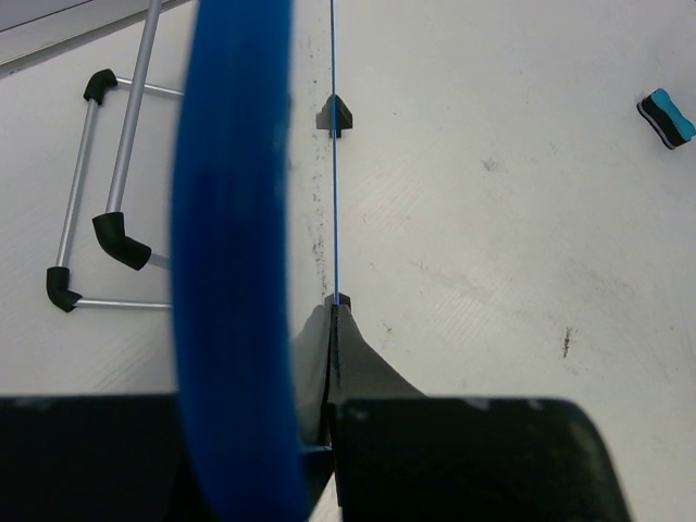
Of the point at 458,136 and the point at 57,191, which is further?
the point at 458,136

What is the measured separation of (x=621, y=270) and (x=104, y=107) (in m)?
0.467

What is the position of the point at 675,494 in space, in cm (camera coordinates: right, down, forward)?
(27.8, 19.2, 35.6)

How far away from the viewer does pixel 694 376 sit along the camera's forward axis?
0.410 meters

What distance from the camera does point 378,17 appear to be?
0.403 m

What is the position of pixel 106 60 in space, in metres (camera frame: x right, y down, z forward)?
(-0.165, -0.141, 0.290)

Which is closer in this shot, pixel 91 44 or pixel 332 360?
pixel 332 360

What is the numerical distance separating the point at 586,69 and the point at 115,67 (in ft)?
1.661

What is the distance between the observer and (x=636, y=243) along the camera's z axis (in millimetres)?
440

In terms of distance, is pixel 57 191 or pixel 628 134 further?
pixel 628 134

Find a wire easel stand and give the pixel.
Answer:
(113, 197)

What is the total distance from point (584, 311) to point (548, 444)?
1.335 ft

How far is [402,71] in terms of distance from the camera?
39.2cm

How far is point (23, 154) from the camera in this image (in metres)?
0.253

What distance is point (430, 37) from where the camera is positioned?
421mm

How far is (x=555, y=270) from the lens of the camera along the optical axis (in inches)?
15.15

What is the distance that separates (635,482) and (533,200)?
0.252m

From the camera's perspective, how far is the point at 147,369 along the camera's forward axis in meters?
0.242
